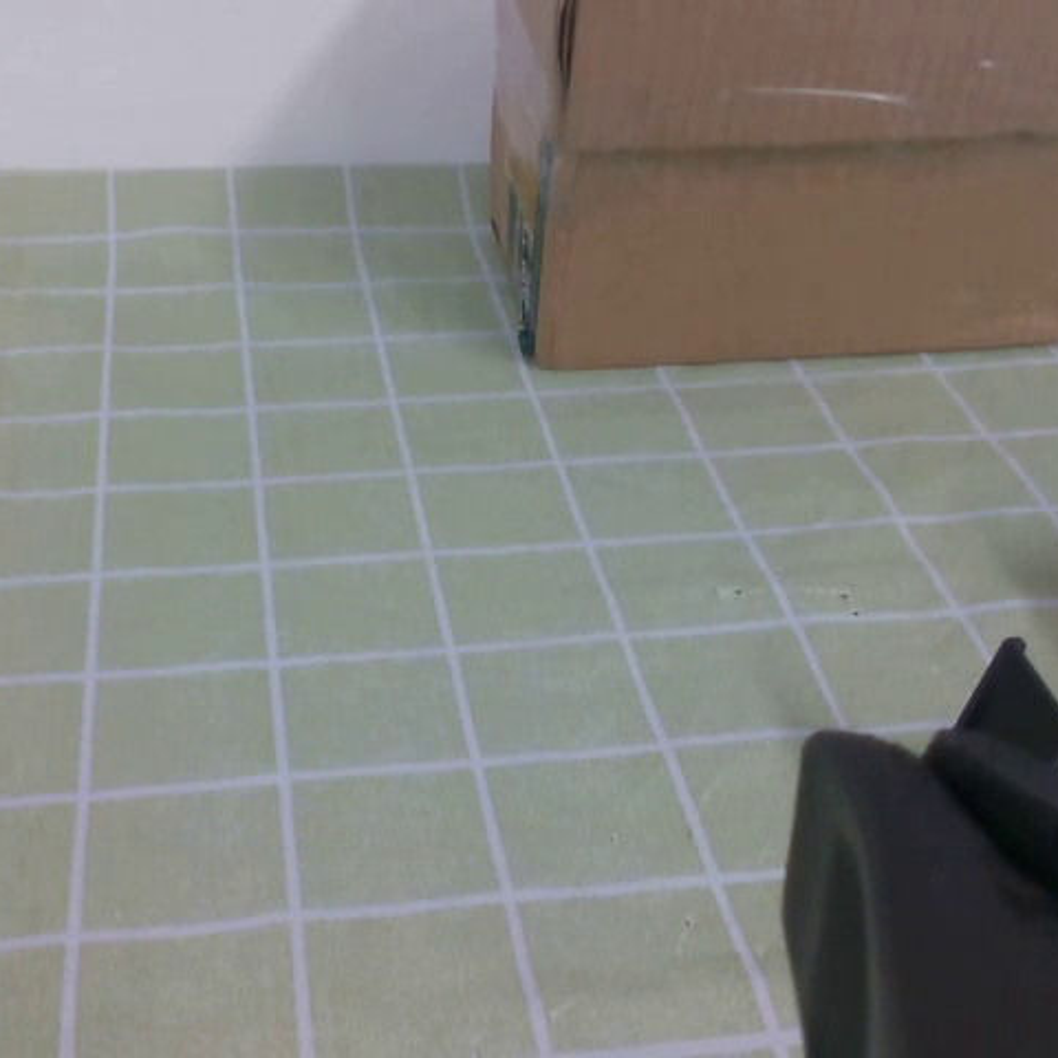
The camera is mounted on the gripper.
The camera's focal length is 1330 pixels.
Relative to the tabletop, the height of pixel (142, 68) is 47 millimeters.
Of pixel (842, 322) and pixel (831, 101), pixel (842, 322) is lower.
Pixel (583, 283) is 36 millimeters above the tabletop.
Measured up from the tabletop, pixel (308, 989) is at 0 millimeters.
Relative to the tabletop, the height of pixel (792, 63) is 110 millimeters.
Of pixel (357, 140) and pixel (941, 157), pixel (357, 140) is lower.
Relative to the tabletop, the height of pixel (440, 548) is 0 millimeters.
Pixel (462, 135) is 17 millimeters above the tabletop.
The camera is 264 millimeters above the tabletop.
